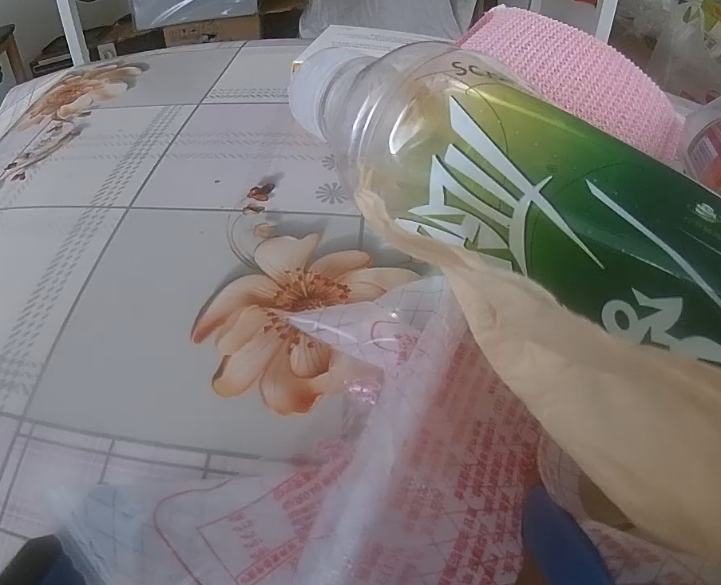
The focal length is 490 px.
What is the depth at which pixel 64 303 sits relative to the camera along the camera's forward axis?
16.1 cm

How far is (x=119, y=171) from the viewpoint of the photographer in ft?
0.720

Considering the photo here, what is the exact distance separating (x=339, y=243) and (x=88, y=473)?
12.2 cm

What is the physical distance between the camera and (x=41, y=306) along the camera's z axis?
15.9 cm

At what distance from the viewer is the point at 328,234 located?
0.193m

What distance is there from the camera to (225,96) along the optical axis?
279mm

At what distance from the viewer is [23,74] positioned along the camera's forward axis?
1.047 m

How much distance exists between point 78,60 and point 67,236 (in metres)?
1.026

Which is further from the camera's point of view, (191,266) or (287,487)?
(191,266)

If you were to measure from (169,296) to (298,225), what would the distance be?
5.9 centimetres

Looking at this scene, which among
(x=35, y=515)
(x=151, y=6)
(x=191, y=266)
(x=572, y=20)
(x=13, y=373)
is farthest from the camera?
(x=572, y=20)

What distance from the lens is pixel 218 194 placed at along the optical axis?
0.684ft

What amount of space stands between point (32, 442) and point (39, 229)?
110 millimetres

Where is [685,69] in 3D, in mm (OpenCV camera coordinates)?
(1109, -805, 1290)

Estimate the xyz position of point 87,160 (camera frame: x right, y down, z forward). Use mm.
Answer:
(-142, -75, 228)

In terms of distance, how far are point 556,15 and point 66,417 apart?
6.553ft

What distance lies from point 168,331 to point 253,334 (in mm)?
30

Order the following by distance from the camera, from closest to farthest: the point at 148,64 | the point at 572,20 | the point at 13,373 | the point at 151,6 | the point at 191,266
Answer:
the point at 13,373 → the point at 191,266 → the point at 148,64 → the point at 151,6 → the point at 572,20

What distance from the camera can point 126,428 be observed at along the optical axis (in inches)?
5.14

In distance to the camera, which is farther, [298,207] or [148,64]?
[148,64]

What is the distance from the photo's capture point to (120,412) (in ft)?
0.440

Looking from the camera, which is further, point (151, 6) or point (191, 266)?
point (151, 6)

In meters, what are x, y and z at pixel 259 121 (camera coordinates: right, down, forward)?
(-0.053, -0.095, 0.255)
